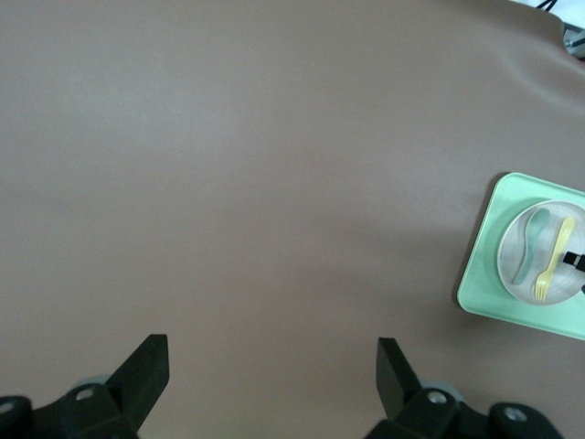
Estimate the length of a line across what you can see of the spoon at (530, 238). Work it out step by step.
Physical size ≈ 14.4 cm
Endpoints: (513, 283), (543, 208)
Size in pixels = √((543 − 513)² + (283 − 208)²) = 81 px
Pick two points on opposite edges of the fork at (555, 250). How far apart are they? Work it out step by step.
Physical size ≈ 16.0 cm
Endpoints: (536, 299), (569, 217)
Size in pixels = √((569 − 536)² + (299 − 217)²) = 88 px
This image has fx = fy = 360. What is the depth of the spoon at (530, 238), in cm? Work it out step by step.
Distance from the camera = focal length × physical size ÷ size in pixels = 360 × 14.4 ÷ 81 = 64.0 cm
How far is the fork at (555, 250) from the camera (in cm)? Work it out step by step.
Distance from the camera = focal length × physical size ÷ size in pixels = 360 × 16.0 ÷ 88 = 65.5 cm
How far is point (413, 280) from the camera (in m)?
0.65
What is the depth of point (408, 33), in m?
0.58
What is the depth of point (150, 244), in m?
0.60
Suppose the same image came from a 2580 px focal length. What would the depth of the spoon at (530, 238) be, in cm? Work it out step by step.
Distance from the camera = focal length × physical size ÷ size in pixels = 2580 × 14.4 ÷ 81 = 458.7 cm
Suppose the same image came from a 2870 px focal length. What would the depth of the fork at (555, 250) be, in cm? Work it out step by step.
Distance from the camera = focal length × physical size ÷ size in pixels = 2870 × 16.0 ÷ 88 = 521.8 cm
